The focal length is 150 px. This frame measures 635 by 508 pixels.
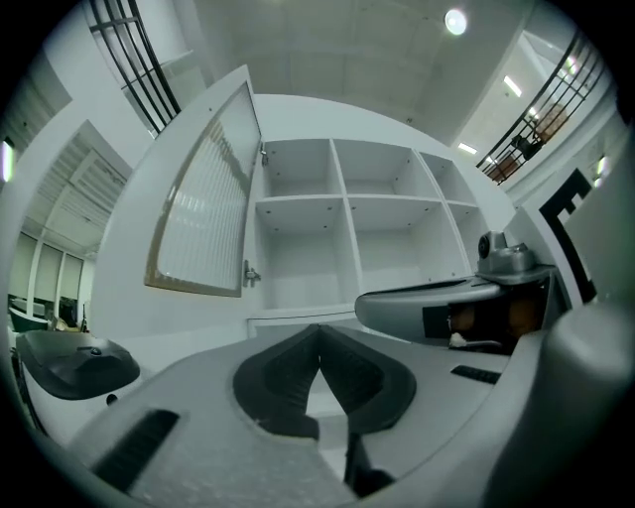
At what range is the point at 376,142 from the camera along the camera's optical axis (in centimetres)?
54.5

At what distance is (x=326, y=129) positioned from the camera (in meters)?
0.947

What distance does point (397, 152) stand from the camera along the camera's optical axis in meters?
0.586

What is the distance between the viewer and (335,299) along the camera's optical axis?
0.560 m

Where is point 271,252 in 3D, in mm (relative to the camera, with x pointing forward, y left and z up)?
(585, 188, 0)

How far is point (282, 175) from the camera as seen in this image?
67.7 centimetres

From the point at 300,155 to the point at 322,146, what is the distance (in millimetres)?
107

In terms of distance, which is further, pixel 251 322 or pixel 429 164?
pixel 429 164

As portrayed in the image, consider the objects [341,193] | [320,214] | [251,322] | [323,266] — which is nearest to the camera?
[251,322]

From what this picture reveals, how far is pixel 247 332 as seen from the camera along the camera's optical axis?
299 mm

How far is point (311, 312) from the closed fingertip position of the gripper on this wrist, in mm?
219

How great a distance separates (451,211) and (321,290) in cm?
66.3

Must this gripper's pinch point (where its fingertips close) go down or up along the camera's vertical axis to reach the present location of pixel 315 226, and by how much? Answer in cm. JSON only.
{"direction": "up", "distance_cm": 15.5}

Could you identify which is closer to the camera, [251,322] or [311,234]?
[251,322]

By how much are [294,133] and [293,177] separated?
1.729 ft

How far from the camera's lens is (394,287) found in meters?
0.592

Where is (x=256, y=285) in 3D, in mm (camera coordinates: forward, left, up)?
(391, 170, -91)

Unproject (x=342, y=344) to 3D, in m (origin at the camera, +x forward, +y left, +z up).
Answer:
(0.076, -0.014, -0.052)

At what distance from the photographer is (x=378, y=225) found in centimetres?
62.5

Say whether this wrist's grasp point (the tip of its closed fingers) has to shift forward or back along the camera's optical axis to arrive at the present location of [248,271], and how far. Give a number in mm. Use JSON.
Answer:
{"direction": "forward", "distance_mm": 224}

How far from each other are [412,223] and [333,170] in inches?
17.05

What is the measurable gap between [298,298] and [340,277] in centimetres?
18.0

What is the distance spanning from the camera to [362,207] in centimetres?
48.8

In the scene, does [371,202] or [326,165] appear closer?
[371,202]

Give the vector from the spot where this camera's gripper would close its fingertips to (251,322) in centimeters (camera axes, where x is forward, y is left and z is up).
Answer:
(19.4, 15.9, -10.6)

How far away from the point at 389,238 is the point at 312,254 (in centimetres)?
37.1

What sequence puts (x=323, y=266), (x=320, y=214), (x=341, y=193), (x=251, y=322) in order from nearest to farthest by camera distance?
(x=251, y=322)
(x=341, y=193)
(x=320, y=214)
(x=323, y=266)
